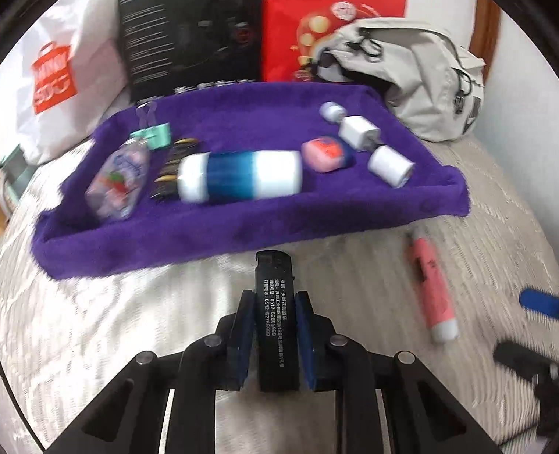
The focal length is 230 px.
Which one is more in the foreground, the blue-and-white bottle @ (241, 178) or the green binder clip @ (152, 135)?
The blue-and-white bottle.
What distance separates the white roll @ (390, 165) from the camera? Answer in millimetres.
Approximately 166 mm.
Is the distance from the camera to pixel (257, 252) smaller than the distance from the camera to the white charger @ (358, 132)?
Yes.
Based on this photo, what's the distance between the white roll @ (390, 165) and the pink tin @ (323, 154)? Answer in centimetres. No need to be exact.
Approximately 6 cm.
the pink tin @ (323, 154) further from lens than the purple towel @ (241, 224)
Yes.
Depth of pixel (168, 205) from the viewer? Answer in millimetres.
Approximately 158 mm.
